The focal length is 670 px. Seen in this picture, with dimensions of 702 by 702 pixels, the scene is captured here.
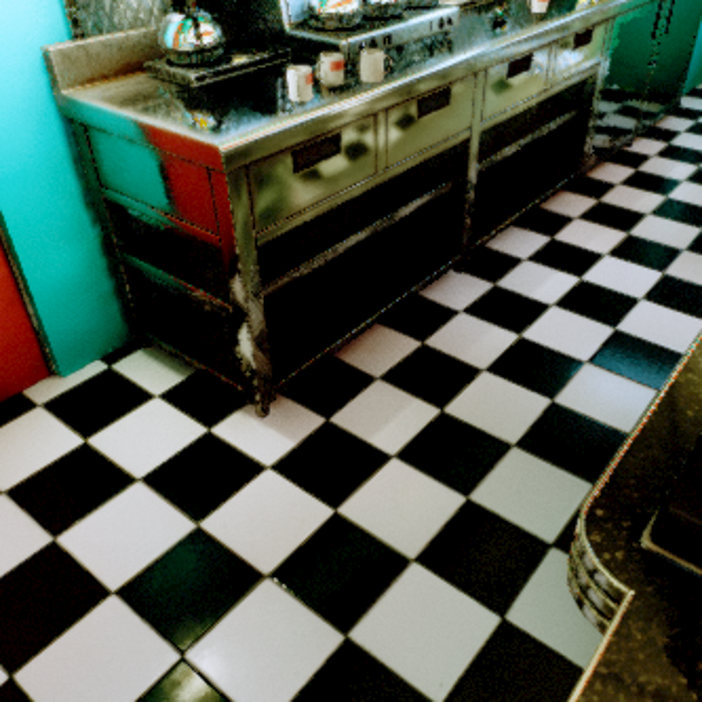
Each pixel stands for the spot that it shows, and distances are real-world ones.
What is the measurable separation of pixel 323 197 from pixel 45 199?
3.53 ft

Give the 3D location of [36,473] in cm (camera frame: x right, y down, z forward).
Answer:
(-116, 45, 257)

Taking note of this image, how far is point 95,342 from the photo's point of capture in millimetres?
3073

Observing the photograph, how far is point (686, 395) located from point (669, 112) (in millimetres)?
5329

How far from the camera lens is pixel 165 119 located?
87.7 inches

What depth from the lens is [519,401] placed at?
9.17 ft

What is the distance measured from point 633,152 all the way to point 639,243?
4.92 ft

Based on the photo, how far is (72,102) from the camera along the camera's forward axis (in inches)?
96.5

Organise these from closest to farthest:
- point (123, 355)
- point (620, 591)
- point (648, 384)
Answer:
point (620, 591) < point (648, 384) < point (123, 355)

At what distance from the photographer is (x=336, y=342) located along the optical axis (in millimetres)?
2944

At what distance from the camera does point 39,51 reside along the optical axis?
95.7 inches

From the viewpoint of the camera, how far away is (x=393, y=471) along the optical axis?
2509 millimetres

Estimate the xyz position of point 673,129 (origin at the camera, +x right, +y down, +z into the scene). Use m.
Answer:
(2.65, -1.81, 5.39)

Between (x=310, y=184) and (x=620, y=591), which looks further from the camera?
(x=310, y=184)

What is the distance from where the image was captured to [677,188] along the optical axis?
4.47 m

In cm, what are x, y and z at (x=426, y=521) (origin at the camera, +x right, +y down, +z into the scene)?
(27, 59, 232)

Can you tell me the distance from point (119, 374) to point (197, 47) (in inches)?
55.2

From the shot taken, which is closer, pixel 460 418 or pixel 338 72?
pixel 338 72

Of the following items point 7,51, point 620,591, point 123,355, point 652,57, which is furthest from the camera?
point 652,57

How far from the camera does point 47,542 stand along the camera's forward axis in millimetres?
2312

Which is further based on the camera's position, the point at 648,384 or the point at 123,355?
the point at 123,355

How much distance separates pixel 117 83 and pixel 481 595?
223cm

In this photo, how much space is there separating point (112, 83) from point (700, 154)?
14.0 ft
